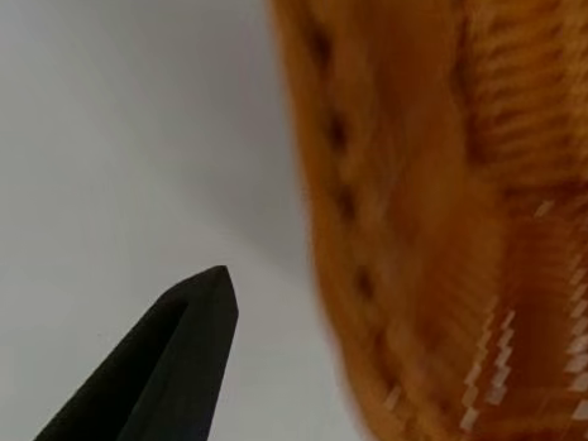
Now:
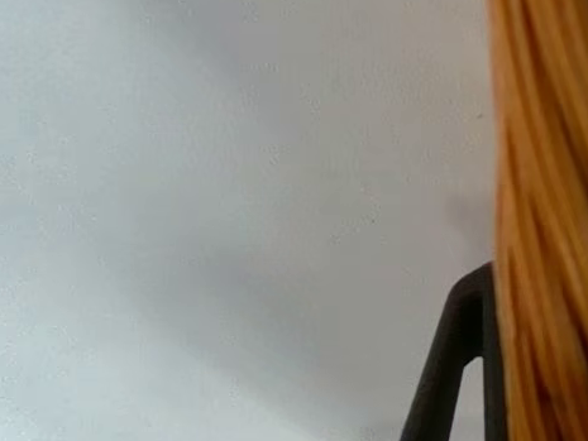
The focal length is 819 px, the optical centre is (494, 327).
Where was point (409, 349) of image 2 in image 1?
hidden
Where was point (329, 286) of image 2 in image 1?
hidden
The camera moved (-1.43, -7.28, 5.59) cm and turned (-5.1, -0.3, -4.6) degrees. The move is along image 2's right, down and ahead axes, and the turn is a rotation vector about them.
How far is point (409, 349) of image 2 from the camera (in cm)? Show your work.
In image 1: hidden, so can't triangulate
Depth by eye ≈ 16.3 cm
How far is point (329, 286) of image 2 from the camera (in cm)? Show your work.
In image 1: hidden, so can't triangulate
Depth by eye ≈ 15.2 cm
